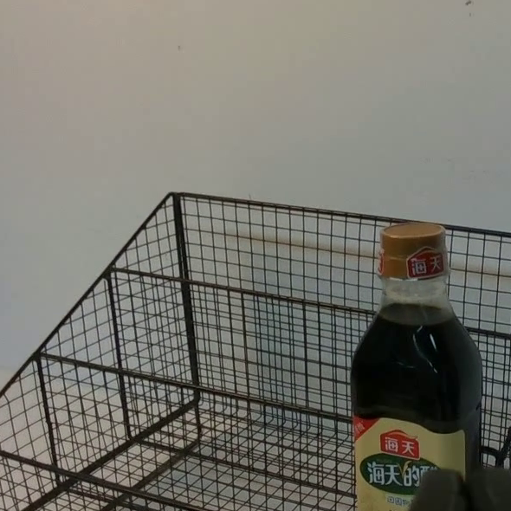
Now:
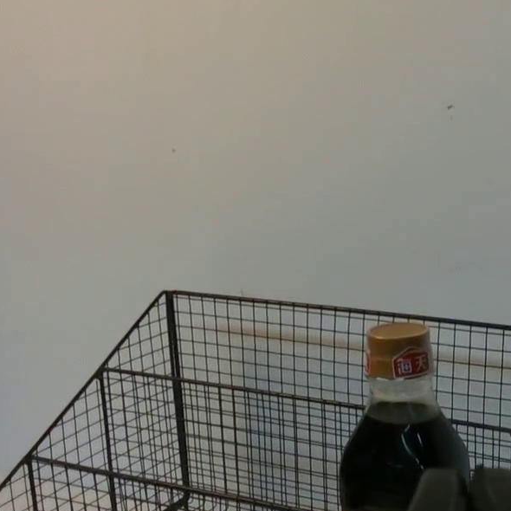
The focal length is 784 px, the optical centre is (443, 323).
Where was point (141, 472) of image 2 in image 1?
[151, 372]
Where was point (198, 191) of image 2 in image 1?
[206, 87]
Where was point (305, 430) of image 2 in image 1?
[315, 336]
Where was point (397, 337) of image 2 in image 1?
[412, 236]
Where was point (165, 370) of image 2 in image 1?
[174, 273]
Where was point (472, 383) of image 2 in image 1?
[484, 292]
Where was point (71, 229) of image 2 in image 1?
[75, 125]
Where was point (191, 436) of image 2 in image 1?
[201, 338]
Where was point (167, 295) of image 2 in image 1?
[174, 197]
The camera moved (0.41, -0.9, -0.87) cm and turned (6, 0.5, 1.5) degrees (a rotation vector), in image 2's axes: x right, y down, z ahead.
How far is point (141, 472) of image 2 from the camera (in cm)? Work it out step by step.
Same point in image 1: (151, 372)
Lens distortion: small
With the camera's turn undone = (151, 372) rotated by (-6, -0.5, -1.5) degrees = (142, 463)
Disparity in y = 463 - 472 = -9 px, too small to triangulate
Depth by eye ≈ 79.1 cm
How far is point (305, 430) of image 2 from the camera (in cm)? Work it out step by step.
Same point in image 1: (315, 336)
Lens distortion: small
With the camera's turn undone = (315, 336) rotated by (-6, -0.5, -1.5) degrees = (308, 422)
Disparity in y = 422 - 430 = -8 px, too small to triangulate
Depth by eye ≈ 72.6 cm
